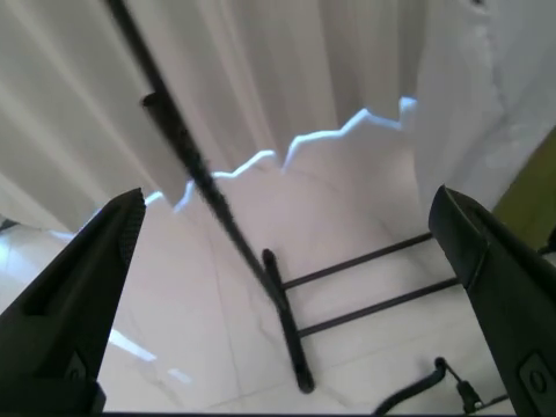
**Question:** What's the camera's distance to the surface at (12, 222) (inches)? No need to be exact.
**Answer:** 56 in

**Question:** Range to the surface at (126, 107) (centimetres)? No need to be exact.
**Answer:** 110 cm

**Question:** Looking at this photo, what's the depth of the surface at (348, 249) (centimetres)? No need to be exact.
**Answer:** 111 cm

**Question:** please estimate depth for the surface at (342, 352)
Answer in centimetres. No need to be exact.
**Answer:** 95 cm

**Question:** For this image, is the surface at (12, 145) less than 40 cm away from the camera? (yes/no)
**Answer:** no

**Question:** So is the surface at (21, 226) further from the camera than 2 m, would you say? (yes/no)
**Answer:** no

